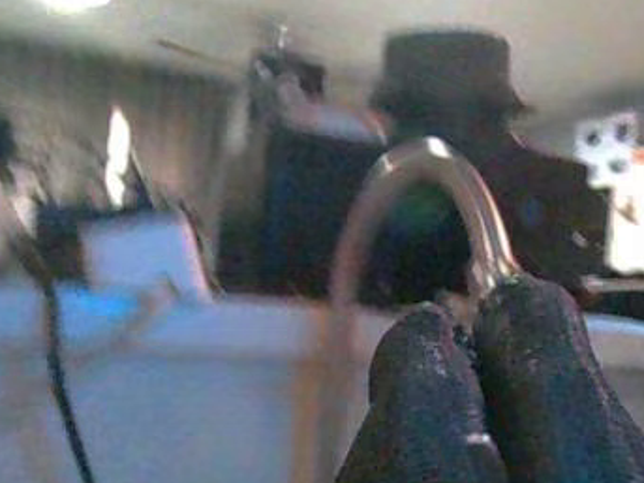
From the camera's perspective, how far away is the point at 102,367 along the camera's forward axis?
1.652 feet

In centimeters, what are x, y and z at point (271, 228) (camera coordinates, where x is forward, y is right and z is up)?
(65.6, -4.2, 1.0)

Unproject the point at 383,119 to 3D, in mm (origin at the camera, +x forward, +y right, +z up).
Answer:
(728, 60, 116)

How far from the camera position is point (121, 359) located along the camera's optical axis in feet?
1.667

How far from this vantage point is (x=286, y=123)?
66.8 cm

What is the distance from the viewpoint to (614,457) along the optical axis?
61mm

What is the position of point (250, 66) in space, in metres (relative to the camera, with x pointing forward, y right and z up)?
(0.821, -0.073, 0.183)

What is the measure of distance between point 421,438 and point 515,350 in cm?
1.9

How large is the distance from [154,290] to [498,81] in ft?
1.476

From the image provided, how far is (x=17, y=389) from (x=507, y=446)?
0.470 meters

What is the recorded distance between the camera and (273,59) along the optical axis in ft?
2.715

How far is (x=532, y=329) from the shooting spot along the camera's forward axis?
8.0 cm

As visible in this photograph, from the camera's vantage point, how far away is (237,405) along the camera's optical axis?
0.533m

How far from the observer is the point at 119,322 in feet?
1.587

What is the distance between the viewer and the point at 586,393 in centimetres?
6.8

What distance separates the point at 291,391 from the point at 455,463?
19.51 inches
